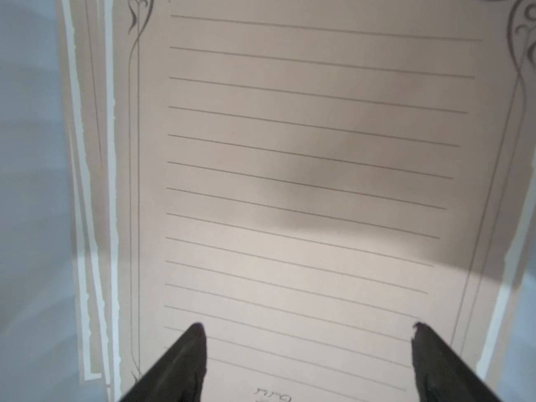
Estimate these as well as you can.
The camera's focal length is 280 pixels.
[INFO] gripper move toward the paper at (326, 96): right: 1 cm; up: 6 cm; forward: 6 cm
